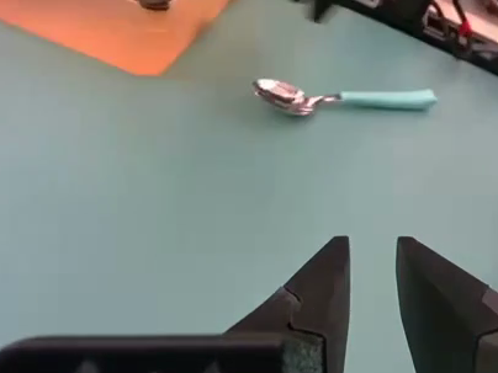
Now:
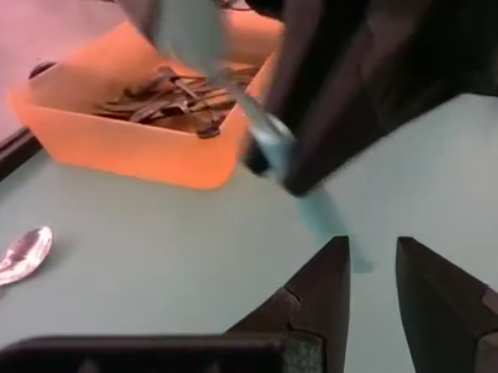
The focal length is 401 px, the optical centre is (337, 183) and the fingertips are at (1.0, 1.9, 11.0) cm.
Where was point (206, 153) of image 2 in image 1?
[150, 29]
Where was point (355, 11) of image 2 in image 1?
out of view
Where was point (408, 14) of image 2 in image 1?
out of view
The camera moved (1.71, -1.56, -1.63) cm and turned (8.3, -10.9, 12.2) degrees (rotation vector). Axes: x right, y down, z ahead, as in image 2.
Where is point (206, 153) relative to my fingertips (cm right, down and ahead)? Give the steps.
In image 1: (150, 29)
Lens distortion: small
Corrected for the turn = (150, 29) rotated by (-8.3, 10.9, -12.2) degrees = (222, 131)
Parallax in y = 131 - 153 = -22 px
Pixels from centre = 131 - 183 = -52 px
Depth = (focal length * move down - pixels from centre * move ahead) / parallax = (401 * (-1.56) - (-52) * (-1.63)) / (-22) = (-625.56 - 84.76) / (-22) = -710.32 / (-22) = 32.3 cm
Right of the camera = (x - centre x) * depth / focal length = (206 - 337) * 32.3 / 401 = -10.6 cm
Down from the camera = (y - centre y) * depth / focal length = (153 - 183) * 32.3 / 401 = -2.4 cm
From the fingertips = (right, down, depth) - fingertips = (-10.6, -2.4, 32.3) - (1.0, 1.9, 11.0) = (-11.6, -4.3, 21.3) cm
Between the fingers? no
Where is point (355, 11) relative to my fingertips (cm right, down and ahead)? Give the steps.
In image 1: out of view, so can't triangulate
Depth by eye ≈ 14.4 cm
Right of the camera = (x - centre x) * depth / focal length = (355 - 337) * 14.4 / 401 = 0.6 cm
Down from the camera = (y - centre y) * depth / focal length = (11 - 183) * 14.4 / 401 = -6.2 cm
From the fingertips = (right, down, depth) - fingertips = (0.6, -6.2, 14.4) - (1.0, 1.9, 11.0) = (-0.4, -8.1, 3.4) cm
Between the fingers? no
